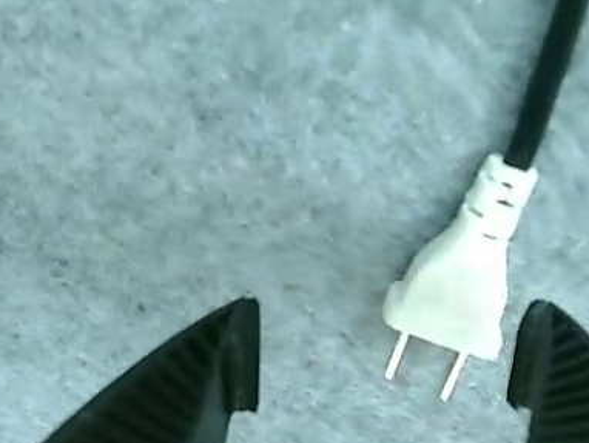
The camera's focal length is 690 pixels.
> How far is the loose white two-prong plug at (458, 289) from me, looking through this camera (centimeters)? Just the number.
14.6
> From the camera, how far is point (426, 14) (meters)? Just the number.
0.123
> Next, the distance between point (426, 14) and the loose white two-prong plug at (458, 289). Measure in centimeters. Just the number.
5.8
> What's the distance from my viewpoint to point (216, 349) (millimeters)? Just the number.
112
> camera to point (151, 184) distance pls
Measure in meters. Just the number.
0.153
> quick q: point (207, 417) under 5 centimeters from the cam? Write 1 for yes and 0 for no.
0
